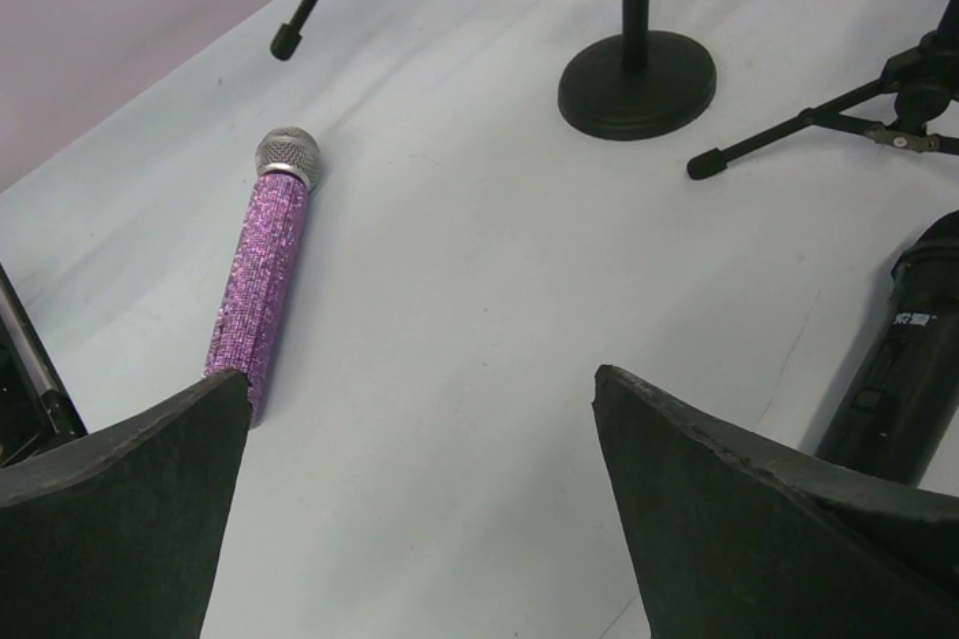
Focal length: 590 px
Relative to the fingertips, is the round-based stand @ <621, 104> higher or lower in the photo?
Higher
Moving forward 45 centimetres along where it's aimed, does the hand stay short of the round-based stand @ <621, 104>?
Nope
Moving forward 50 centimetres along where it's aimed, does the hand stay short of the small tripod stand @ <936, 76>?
Nope
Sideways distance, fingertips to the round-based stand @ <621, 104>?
Right by 140 millimetres
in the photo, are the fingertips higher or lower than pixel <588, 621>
Higher
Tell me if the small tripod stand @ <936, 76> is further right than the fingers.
Yep
